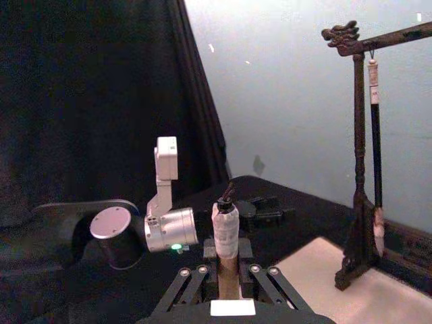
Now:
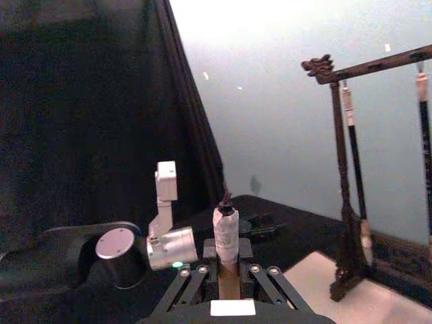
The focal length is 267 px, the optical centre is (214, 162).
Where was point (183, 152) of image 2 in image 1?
[185, 129]
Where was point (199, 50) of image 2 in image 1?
[206, 20]
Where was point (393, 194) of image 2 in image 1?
[407, 181]
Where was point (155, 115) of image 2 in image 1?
[157, 89]
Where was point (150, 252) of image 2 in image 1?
[147, 233]
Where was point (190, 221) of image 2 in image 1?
[190, 200]
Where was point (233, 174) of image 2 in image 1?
[237, 154]
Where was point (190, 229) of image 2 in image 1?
[190, 210]
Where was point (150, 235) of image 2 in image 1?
[148, 216]
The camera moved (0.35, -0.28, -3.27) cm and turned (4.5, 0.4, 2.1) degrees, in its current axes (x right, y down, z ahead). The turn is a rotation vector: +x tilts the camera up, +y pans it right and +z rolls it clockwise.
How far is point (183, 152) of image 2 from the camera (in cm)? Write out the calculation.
In image 1: (185, 129)
Lens distortion: small
Without the rotation = (185, 129) rotated by (-4.5, -0.4, -2.1) degrees = (183, 151)
Disparity in y = 151 − 152 = -1 px, too small to triangulate
Depth ≈ 103.9 cm
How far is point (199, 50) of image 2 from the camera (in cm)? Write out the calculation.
In image 1: (206, 20)
Lens distortion: small
Without the rotation = (206, 20) rotated by (-4.5, -0.4, -2.1) degrees = (200, 46)
Disparity in y = 46 − 50 = -4 px, too small to triangulate
Depth ≈ 93.8 cm
